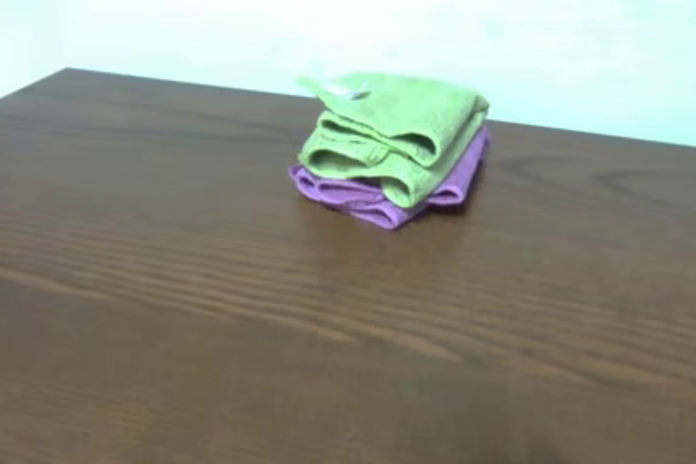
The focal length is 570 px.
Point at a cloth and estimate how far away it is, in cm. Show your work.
Pixel: (398, 129)
Endpoints: (315, 131), (465, 148)
Size in the image = sqrt((465 - 315)^2 + (148 - 131)^2) = 151 px
Real size: about 11.6 cm
Depth = focal length * real size / size in the image = 570 * 11.6 / 151 = 43.8 cm
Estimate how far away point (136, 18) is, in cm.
64.5
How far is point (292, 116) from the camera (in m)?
0.586
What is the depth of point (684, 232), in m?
0.451
